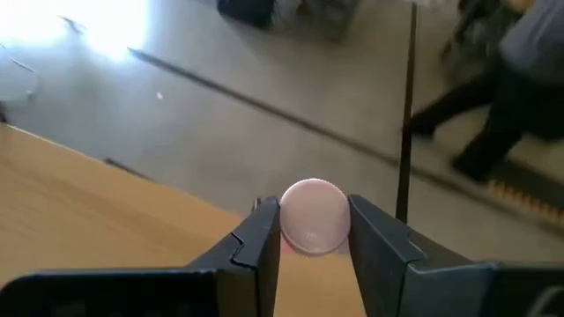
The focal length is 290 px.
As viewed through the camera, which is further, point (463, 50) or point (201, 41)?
point (463, 50)

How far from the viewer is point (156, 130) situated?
5.108 ft

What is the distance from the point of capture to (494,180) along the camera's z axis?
84.58 inches

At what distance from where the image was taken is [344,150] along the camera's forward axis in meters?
1.860

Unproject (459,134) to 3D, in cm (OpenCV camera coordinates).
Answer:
(145.5, -21.2, 241.0)

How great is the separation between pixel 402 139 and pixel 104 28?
2288 mm

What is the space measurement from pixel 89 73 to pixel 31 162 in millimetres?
1799

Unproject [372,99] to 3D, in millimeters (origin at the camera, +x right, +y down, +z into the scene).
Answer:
(695, -498, 2358)

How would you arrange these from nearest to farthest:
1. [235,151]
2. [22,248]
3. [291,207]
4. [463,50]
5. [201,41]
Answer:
1. [291,207]
2. [22,248]
3. [235,151]
4. [201,41]
5. [463,50]

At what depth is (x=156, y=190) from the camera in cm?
28.0

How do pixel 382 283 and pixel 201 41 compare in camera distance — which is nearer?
pixel 382 283

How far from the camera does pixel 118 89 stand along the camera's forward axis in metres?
1.676

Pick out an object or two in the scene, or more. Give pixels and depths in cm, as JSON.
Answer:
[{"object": "pale pink bottle", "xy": [310, 216], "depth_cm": 9.9}, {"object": "black post", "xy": [407, 105], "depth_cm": 244.9}]

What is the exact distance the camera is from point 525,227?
6.253 ft

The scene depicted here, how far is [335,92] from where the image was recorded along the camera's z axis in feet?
7.398

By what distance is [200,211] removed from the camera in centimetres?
28.1

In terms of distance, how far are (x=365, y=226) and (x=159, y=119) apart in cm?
172.2

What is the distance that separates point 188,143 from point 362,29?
8.310 feet
